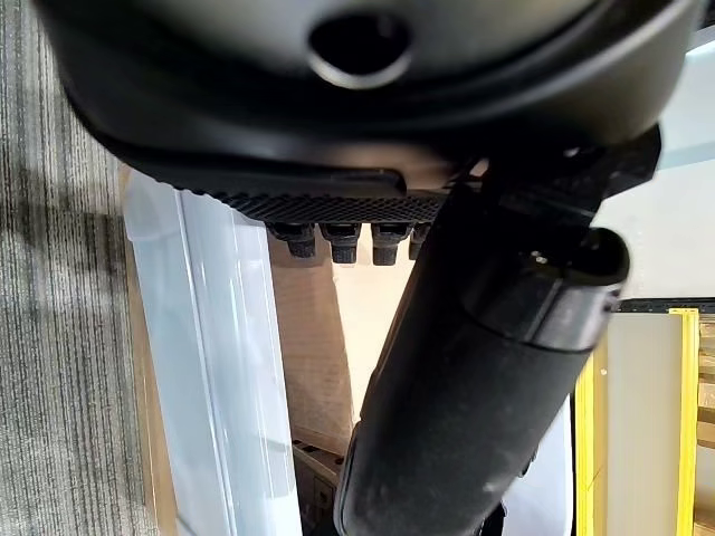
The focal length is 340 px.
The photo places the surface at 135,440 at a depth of 478 mm.
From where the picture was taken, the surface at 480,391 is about 66 mm away.
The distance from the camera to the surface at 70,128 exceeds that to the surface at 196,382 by 238 mm.
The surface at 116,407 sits 464 mm from the camera.
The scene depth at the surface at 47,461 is 411 mm.
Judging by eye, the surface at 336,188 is 67 mm from the camera.
